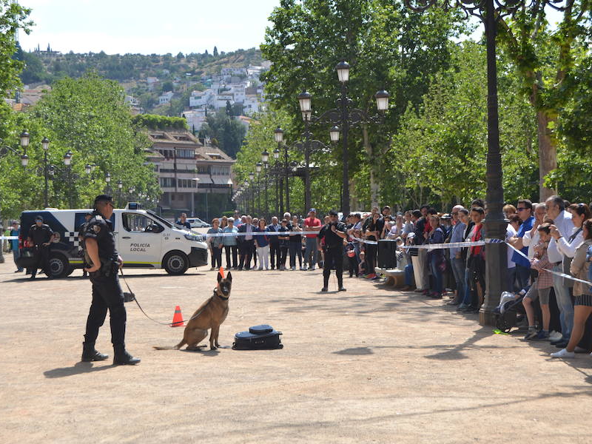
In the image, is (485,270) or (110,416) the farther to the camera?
(485,270)

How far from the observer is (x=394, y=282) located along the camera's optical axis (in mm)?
20715

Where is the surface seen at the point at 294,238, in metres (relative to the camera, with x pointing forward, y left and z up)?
(30.53, 0.06, -0.57)

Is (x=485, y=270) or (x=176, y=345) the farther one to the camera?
(x=485, y=270)

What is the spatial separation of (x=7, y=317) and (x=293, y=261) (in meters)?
15.4

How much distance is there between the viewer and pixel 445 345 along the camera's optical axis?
11041 mm

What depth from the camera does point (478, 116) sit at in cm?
3720

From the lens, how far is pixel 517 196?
3677 cm

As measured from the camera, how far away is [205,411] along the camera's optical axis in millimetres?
7106

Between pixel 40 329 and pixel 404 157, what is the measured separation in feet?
121

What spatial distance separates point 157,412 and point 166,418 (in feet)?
0.84

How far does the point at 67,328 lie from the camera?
44.2ft

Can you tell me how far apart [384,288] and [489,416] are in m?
13.8

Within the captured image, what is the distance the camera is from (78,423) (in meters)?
6.77

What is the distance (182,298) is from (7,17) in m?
20.9

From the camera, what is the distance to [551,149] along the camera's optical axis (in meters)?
23.0

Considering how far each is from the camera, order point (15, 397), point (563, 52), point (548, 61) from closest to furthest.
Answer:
point (15, 397)
point (563, 52)
point (548, 61)

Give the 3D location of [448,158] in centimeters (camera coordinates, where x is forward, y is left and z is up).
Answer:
(3600, -619, 257)

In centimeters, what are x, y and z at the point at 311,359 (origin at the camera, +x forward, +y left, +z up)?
(999, -17, -155)

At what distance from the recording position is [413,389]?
801cm

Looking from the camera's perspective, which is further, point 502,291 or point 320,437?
point 502,291

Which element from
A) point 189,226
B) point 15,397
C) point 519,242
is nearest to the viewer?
point 15,397

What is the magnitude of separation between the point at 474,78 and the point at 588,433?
38541 millimetres
